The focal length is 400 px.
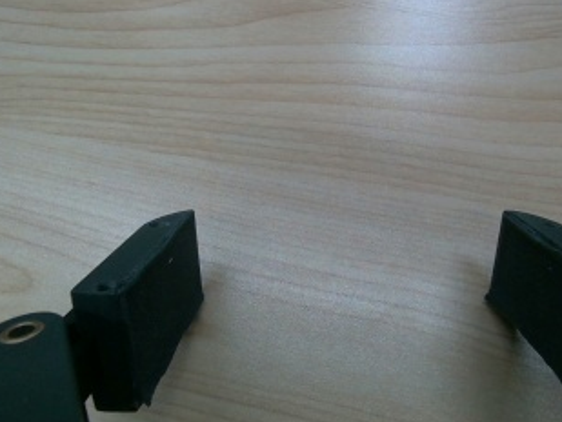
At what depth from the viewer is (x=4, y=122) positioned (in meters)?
0.141

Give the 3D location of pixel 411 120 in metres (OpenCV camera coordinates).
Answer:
(0.044, -0.030, 0.129)

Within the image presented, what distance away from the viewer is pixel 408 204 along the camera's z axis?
114 millimetres

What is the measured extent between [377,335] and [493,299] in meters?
0.032

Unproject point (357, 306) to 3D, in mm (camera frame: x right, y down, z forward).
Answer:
(20, 25, 102)

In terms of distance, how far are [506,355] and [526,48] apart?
4.55 inches

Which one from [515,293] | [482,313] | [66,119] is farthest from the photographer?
[66,119]

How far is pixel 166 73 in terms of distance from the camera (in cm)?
14.7

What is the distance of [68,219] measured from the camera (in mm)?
121

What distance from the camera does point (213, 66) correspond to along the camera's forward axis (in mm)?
147

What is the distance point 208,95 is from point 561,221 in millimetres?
119

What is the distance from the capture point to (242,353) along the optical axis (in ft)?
0.324

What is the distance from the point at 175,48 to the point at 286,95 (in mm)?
50

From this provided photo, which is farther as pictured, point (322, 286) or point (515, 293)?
point (322, 286)

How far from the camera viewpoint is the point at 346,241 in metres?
0.111

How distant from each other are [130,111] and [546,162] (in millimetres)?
138

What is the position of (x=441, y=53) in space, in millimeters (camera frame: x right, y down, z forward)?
(60, -59, 143)

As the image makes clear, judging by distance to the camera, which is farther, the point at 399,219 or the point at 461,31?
the point at 461,31

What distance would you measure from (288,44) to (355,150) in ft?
0.181

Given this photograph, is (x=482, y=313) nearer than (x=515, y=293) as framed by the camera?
No

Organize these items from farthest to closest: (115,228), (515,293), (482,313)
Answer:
1. (115,228)
2. (482,313)
3. (515,293)

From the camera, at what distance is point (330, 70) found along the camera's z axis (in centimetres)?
14.2

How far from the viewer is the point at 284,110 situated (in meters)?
0.135
